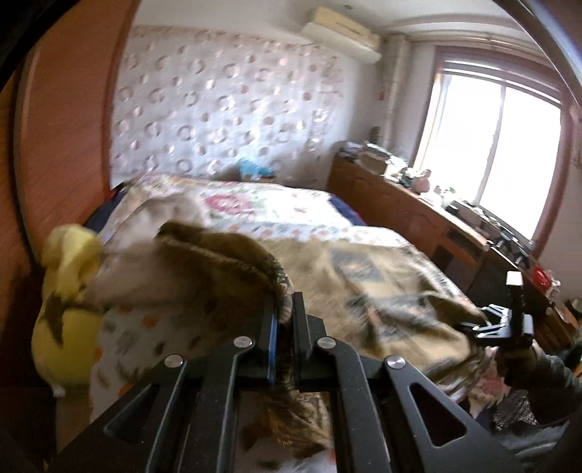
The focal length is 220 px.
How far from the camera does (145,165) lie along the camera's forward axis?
1670 millimetres

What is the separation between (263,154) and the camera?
2.057m

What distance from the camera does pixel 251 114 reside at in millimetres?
1789

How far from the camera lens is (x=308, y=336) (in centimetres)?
8.0

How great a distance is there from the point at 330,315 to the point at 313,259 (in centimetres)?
12.1

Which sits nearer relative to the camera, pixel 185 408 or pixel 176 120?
pixel 185 408

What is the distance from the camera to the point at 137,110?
1.366 meters

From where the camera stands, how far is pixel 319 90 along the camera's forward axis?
5.957 feet

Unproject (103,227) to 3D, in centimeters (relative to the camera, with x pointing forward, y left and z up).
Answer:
(64.5, 69.2, 6.8)

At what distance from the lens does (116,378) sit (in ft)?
0.453

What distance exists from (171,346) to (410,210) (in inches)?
68.58

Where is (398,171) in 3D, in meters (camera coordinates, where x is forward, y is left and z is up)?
(1.783, -1.022, 0.670)

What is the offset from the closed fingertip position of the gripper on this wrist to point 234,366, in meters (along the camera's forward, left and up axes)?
(-0.068, 0.016, -0.003)

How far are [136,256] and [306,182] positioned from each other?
2244 mm

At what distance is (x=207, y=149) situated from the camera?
1827 mm

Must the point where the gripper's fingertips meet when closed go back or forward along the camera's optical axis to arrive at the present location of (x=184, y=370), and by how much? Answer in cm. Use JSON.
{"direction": "back", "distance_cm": 7.1}

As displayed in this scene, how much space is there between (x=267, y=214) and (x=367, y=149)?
1312 mm

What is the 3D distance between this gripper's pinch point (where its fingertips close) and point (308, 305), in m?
0.167

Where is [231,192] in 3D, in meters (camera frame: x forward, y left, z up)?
(1.302, 0.324, 0.320)

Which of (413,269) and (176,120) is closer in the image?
(413,269)

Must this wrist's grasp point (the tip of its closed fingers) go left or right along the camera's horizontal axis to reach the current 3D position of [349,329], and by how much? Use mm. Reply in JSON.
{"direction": "right", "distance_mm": 81}

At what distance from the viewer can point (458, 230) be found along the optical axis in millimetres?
1162

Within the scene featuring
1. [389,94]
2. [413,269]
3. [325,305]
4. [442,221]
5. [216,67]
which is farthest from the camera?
[389,94]

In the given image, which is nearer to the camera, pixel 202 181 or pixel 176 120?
pixel 202 181

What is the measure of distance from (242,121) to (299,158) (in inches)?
27.57

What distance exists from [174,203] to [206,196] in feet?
2.807

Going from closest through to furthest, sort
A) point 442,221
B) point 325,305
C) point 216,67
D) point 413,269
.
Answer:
point 325,305 < point 413,269 < point 442,221 < point 216,67
